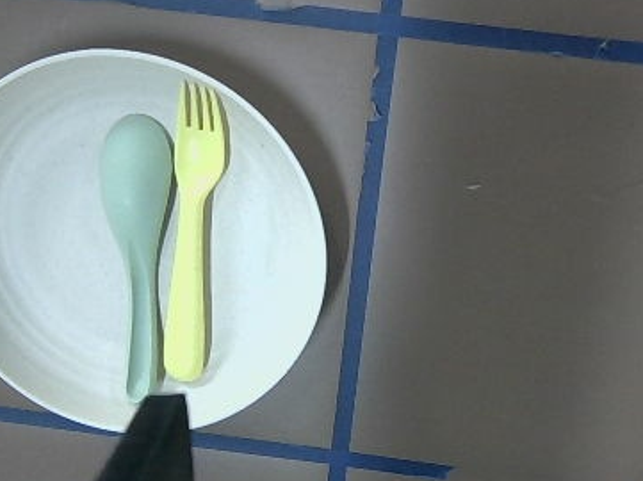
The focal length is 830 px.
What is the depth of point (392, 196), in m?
0.414
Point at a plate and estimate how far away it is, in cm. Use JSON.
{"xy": [29, 269], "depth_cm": 43.3}
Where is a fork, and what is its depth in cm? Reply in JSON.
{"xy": [198, 145], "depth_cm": 40.0}
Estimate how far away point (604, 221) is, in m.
0.409
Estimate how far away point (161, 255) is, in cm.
42.8
